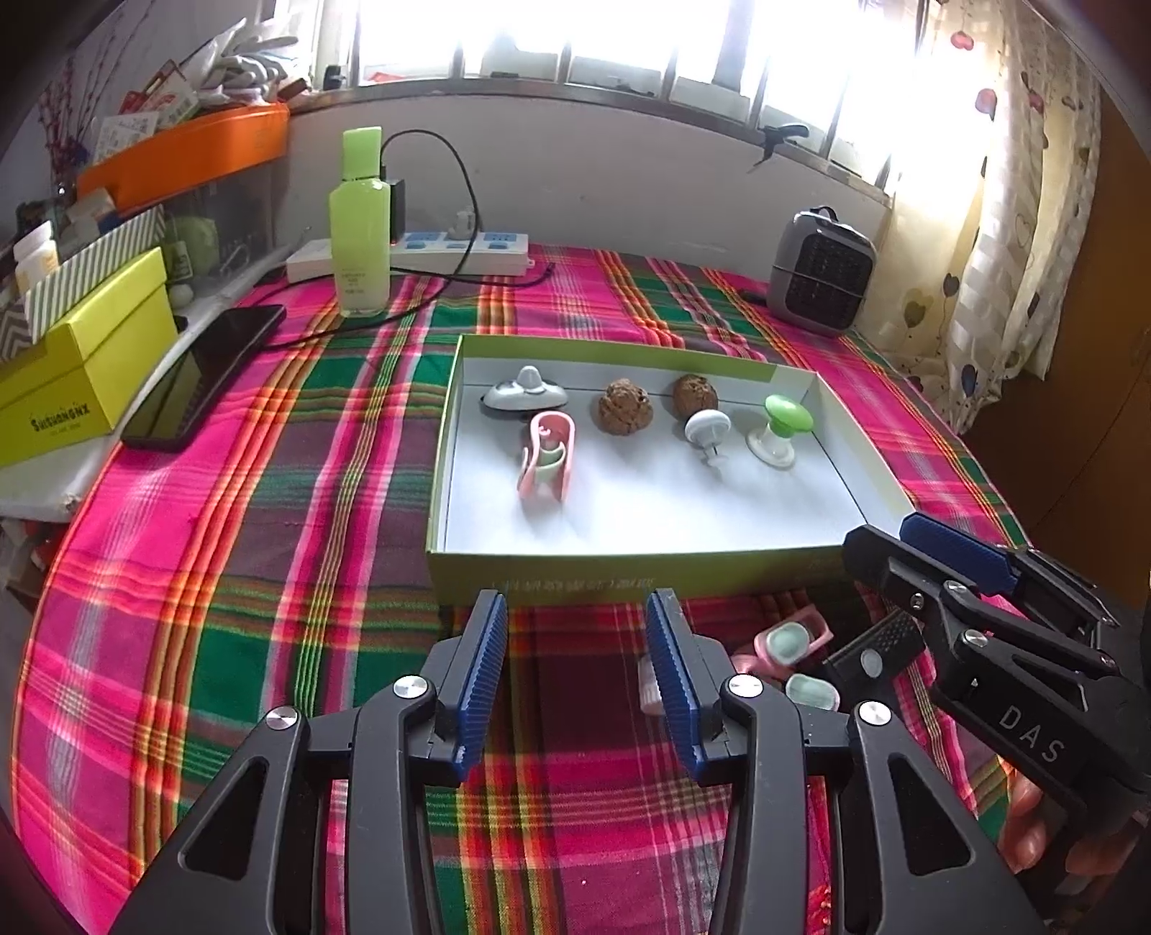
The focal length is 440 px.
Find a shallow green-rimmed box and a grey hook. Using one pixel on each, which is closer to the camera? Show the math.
Shallow green-rimmed box: pixel (634, 569), depth ≈ 15.2 cm
Grey hook: pixel (522, 393), depth ≈ 21.8 cm
Depths: 15.2 < 21.8
Closer: shallow green-rimmed box
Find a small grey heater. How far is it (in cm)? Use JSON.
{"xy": [821, 270], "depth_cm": 37.8}
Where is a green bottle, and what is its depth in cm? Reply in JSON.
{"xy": [360, 224], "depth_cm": 25.5}
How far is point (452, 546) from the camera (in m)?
0.177
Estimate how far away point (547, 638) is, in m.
0.159
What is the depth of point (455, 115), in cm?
40.0
